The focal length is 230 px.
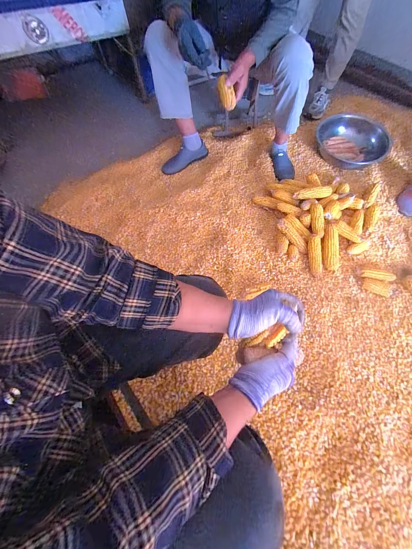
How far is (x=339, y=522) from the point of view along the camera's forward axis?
1.768 feet

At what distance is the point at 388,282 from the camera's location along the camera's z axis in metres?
0.741

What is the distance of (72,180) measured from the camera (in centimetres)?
114.7

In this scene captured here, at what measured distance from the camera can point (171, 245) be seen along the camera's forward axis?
3.075 ft

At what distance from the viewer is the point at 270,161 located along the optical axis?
1078mm

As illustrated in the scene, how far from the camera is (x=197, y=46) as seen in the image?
807 mm

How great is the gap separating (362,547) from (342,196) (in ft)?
3.336

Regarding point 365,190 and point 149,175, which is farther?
point 149,175

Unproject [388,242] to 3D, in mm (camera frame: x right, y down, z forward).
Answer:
(720, -133, 813)

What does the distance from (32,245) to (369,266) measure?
954 millimetres

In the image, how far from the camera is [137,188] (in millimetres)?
1098

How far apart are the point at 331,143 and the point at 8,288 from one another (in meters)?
1.441

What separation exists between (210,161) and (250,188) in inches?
12.34

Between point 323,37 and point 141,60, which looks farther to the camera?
point 323,37

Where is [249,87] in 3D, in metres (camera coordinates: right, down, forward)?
(0.320, -1.374, 1.476)

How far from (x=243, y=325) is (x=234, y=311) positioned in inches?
0.90

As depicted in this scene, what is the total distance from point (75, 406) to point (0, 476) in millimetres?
117

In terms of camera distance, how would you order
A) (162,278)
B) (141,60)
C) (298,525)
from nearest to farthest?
(162,278) < (298,525) < (141,60)

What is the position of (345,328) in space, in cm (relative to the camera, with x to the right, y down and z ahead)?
(45.2, 16.2, 71.5)

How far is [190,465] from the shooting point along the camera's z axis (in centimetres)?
26.8

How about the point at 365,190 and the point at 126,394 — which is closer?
the point at 126,394

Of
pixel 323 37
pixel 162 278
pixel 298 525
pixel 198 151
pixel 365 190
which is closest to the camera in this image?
pixel 162 278

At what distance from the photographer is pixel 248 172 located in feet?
3.627
